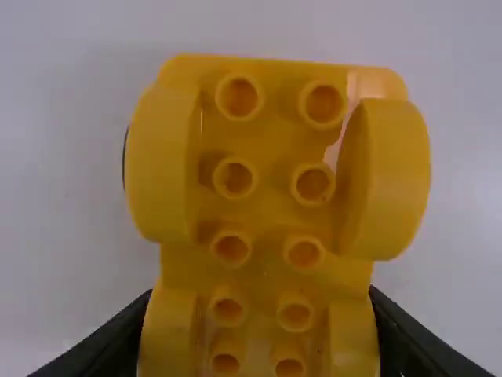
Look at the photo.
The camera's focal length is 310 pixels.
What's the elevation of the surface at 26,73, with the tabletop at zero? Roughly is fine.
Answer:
It's 0 inches up.
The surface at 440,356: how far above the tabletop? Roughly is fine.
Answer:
Its height is 2 inches.
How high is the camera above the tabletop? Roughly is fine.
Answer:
The camera is at 4 inches.
